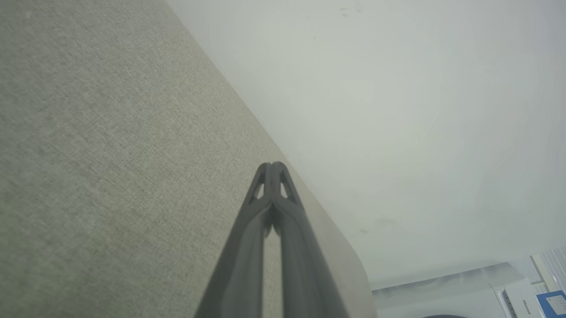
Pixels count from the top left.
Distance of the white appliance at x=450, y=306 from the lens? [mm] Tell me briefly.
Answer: 993 millimeters.
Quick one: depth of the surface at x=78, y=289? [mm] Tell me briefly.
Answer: Close to 120 millimeters.
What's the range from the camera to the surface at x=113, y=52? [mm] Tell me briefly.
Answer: Depth: 202 millimeters.
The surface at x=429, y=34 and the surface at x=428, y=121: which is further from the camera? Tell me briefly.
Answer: Probably the surface at x=428, y=121.
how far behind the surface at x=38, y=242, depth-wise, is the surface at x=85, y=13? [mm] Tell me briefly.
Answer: 79 millimeters more distance.
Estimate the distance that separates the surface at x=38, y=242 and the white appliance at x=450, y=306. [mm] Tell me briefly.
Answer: Around 1392 millimeters, point to point.
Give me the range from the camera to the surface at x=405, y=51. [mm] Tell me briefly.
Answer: Maybe 524 millimeters.
